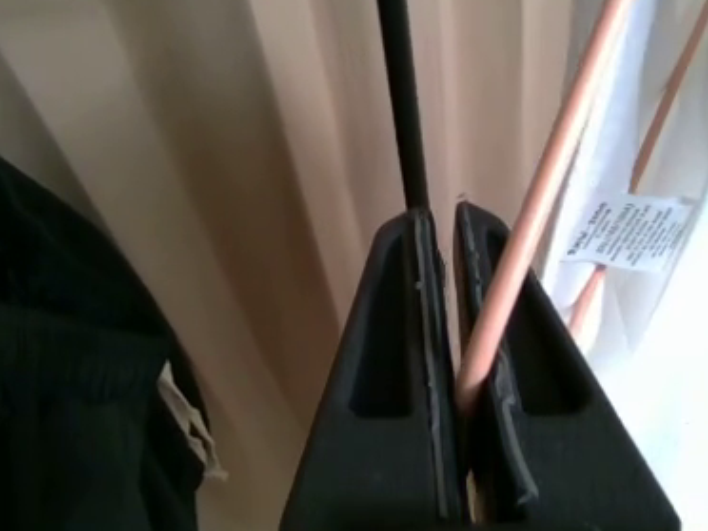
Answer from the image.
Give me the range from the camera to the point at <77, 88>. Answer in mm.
The point at <77, 88> sits about 568 millimeters away.
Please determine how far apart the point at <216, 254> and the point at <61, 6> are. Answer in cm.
It's about 32.4 centimeters.
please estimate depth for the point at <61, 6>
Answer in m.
About 0.531 meters.
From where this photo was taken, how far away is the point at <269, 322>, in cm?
The point at <269, 322> sits about 88.3 centimeters away.
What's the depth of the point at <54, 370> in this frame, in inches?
13.1 inches or so.
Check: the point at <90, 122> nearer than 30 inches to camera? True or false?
True.
